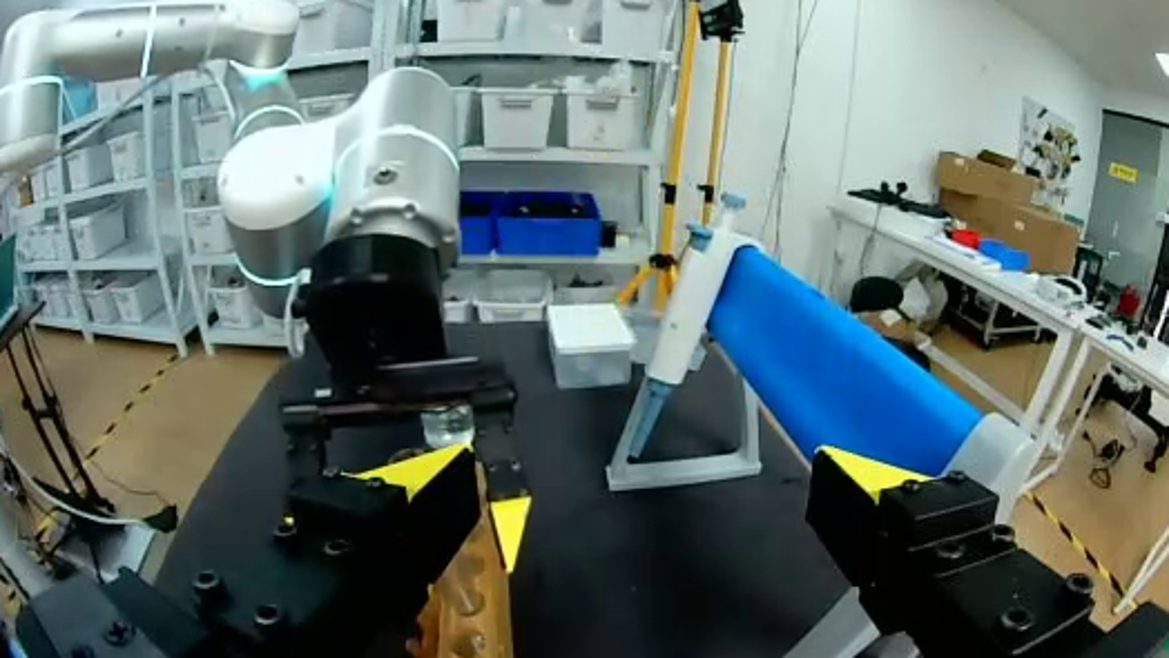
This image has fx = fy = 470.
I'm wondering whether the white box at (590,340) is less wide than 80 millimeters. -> nope
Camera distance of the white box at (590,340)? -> 24.1 inches
